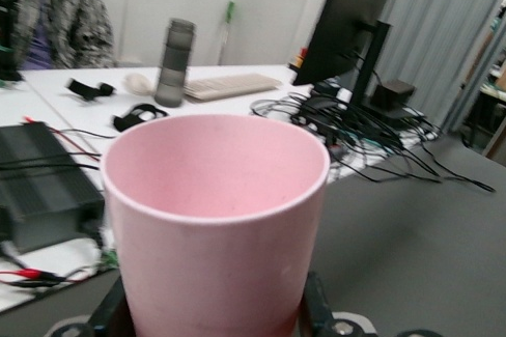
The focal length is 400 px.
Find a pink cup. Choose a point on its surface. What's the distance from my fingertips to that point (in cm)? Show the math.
Where the fingertips would meet: pixel (219, 308), depth: about 16.4 cm
Pink cup: pixel (215, 196), depth: about 15.7 cm
Forward = object depth - fingertip depth = 15.7 - 16.4 = -0.7 cm
Right of the fingertips: about -0.1 cm
Down from the fingertips: about -4.7 cm
Distance = sqrt(forward^2 + right^2 + down^2) = sqrt((-0.7)^2 + (-0.1)^2 + (-4.7)^2) = 4.8 cm
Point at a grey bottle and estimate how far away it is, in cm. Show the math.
Location: (180, 35)
Edge pixels: (167, 106), (183, 20)
Apparent size = sqrt((183 - 167)^2 + (106 - 20)^2) = 87 px
Actual size: about 21.8 cm
Depth = focal length * actual size / apparent size = 400 * 21.8 / 87 = 100.2 cm
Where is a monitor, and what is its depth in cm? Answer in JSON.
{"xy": [348, 35], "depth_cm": 106.5}
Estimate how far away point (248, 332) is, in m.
0.111
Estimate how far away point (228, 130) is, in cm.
15.1
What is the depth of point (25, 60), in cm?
138.2
